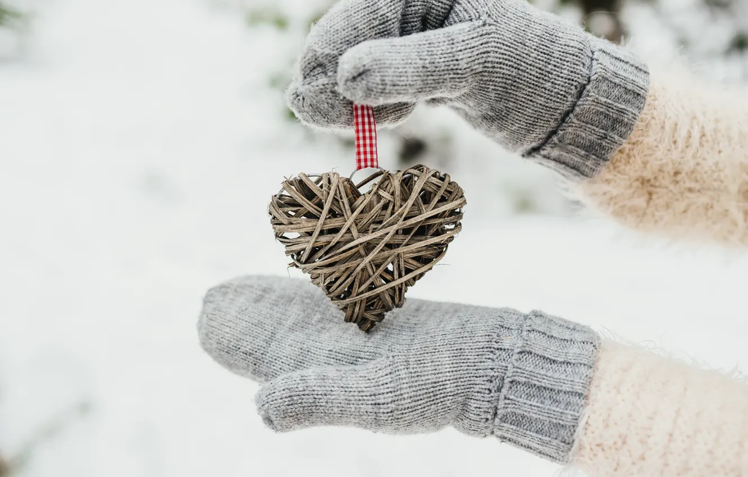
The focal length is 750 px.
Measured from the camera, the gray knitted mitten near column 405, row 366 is 47.6 cm away.
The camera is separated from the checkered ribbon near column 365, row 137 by 46.9 cm.
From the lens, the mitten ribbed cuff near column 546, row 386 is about 45.8 cm away.
